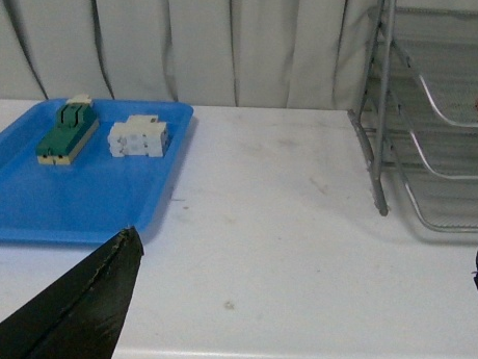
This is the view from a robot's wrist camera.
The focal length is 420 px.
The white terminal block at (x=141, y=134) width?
around 8.4 cm

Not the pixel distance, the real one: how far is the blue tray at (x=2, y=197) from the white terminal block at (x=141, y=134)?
around 18.9 cm

